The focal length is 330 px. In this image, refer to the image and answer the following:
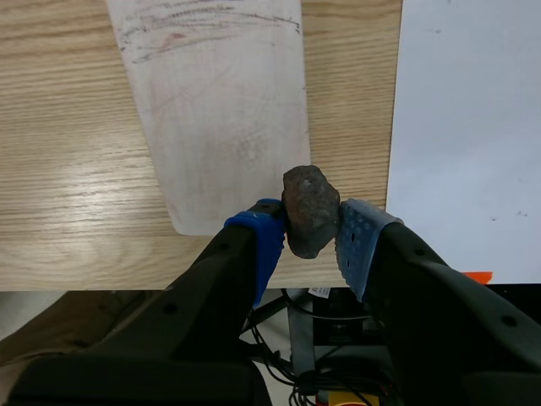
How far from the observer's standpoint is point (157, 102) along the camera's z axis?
12.2 centimetres

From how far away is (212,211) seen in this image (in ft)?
0.47

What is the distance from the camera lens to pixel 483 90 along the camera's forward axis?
0.392 feet

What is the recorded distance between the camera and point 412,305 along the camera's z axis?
95 mm

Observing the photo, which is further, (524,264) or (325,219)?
(524,264)

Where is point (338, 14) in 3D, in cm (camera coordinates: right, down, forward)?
(2.2, -6.6, 11.1)

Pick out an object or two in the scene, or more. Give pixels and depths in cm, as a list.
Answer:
- white streak plate (221, 118): 12.3 cm
- dark mineral (309, 207): 12.6 cm

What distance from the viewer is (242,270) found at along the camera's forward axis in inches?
4.01

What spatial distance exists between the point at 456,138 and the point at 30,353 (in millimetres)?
666

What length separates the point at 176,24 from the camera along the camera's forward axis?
10.8cm

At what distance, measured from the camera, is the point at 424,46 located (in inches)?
4.49

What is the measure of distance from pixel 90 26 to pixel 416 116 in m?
0.12

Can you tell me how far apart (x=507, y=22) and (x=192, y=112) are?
0.11 metres

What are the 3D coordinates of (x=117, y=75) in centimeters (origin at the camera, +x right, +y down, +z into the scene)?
(-6.0, -5.2, 12.8)

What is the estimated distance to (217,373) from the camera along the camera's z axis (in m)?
0.05

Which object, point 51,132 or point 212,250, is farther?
point 51,132

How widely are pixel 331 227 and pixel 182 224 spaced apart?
66 millimetres

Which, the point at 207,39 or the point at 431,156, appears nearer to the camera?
the point at 207,39
